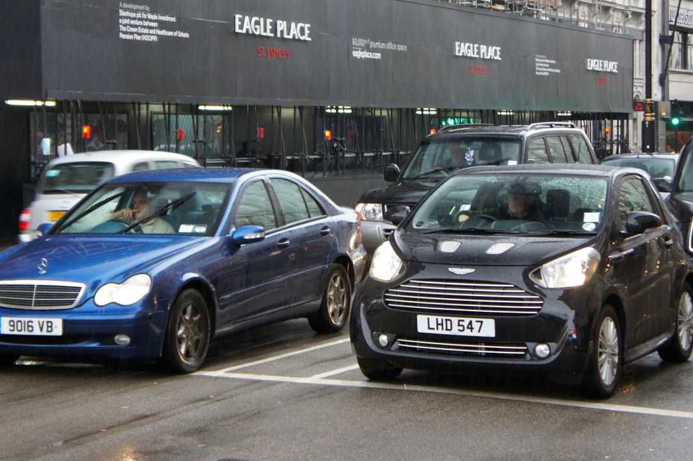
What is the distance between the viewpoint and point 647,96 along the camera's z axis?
32.9 m

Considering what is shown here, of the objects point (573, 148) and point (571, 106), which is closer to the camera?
point (573, 148)

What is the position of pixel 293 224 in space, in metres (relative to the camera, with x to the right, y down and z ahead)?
(-0.47, -0.05, 10.47)

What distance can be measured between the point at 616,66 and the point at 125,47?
86.8 feet

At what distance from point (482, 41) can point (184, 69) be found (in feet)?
44.2

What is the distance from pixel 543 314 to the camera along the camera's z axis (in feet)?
24.8

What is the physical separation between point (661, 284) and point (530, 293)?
1.72 m

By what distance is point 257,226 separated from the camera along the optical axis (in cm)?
952

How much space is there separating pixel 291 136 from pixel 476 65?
8.63m

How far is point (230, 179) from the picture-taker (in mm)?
9976

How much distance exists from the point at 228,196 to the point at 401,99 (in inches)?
814

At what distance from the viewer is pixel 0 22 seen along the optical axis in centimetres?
1893

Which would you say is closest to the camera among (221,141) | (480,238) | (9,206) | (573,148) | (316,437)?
(316,437)

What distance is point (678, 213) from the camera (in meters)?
13.0

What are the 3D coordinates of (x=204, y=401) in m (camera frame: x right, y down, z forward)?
(-0.93, 1.13, 7.82)

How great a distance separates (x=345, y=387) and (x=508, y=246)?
1499mm

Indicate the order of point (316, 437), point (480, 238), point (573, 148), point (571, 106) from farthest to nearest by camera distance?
1. point (571, 106)
2. point (573, 148)
3. point (480, 238)
4. point (316, 437)

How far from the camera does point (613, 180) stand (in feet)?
28.8

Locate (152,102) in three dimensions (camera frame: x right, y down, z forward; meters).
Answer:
(-3.52, -2.33, 21.55)

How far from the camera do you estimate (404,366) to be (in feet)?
26.3

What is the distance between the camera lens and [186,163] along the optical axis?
14982 millimetres

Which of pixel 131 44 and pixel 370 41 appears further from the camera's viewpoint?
pixel 370 41

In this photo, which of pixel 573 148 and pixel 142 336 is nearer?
pixel 142 336
